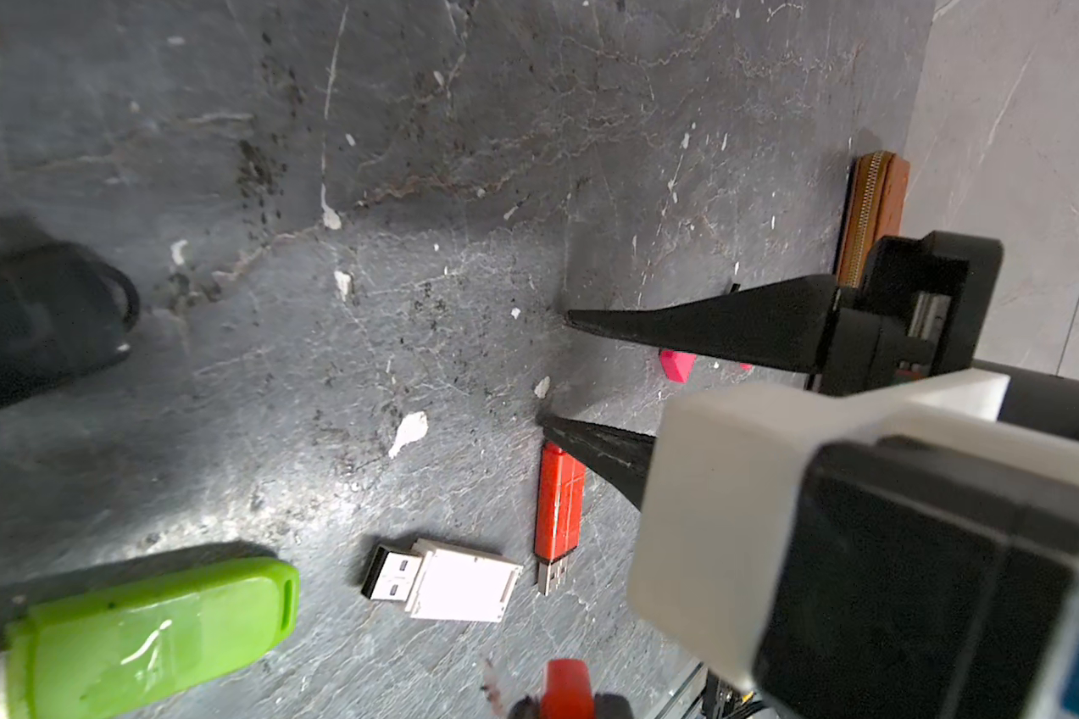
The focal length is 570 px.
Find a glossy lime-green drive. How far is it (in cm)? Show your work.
Location: (106, 651)
Opposite edges: (138, 582), (165, 696)
Apparent size = √((165 − 138)² + (696 − 582)²) = 117 px
Actual size ≈ 2.0 cm
Depth = focal length × actual size ÷ apparent size = 570 × 2.0 ÷ 117 = 9.7 cm
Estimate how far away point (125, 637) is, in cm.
9.3
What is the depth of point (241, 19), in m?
0.09
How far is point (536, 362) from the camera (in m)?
0.18
